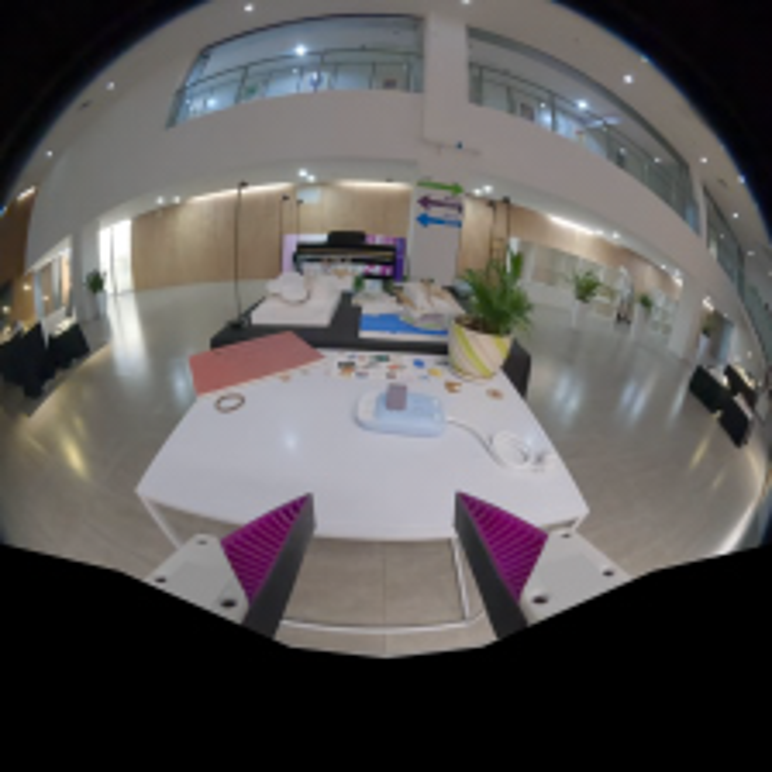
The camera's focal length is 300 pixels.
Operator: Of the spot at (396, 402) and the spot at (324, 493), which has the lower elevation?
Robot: It's the spot at (324, 493).
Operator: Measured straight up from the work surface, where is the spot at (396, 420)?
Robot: It's 2.8 centimeters up.
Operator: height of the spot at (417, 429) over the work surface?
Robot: It's 1.6 centimeters up.
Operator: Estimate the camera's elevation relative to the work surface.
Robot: The camera is at 37.2 centimeters.
